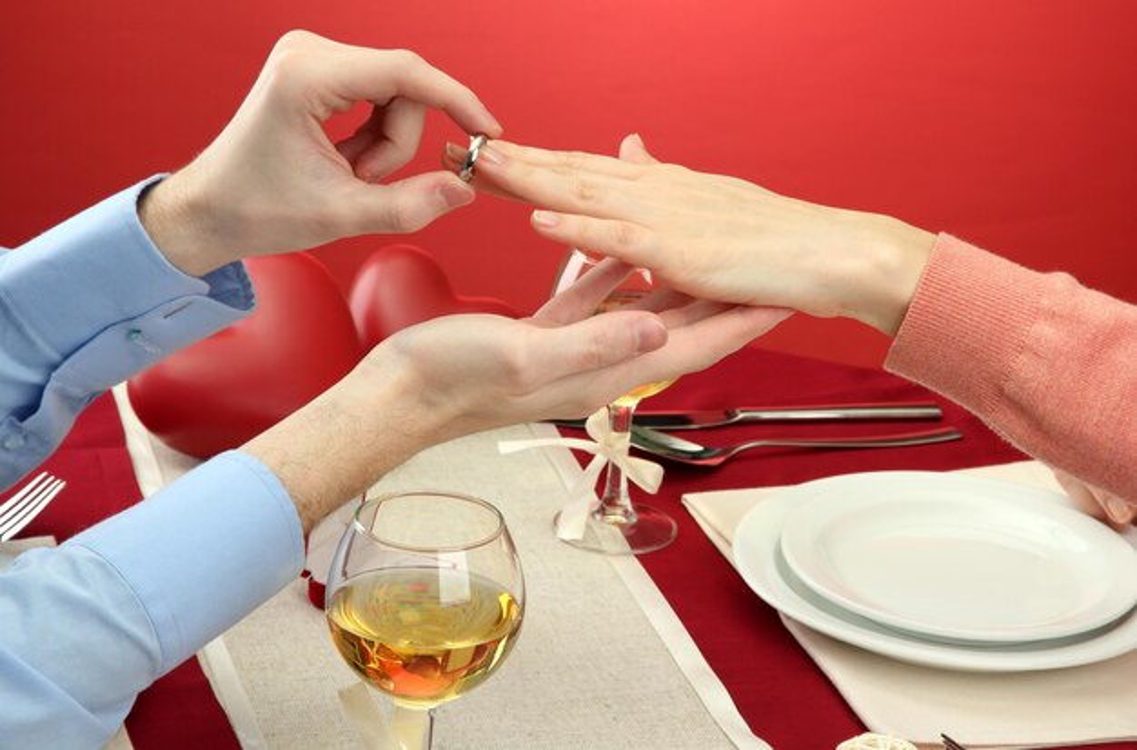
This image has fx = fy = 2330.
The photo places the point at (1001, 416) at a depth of 1.2 m.
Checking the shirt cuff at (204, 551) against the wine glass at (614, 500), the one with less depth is the shirt cuff.
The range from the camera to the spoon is 1.3 m.
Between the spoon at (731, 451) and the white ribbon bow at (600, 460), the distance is 0.1 m.
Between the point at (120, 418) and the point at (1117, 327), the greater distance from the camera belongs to the point at (120, 418).
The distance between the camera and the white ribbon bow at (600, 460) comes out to 1.2 m.
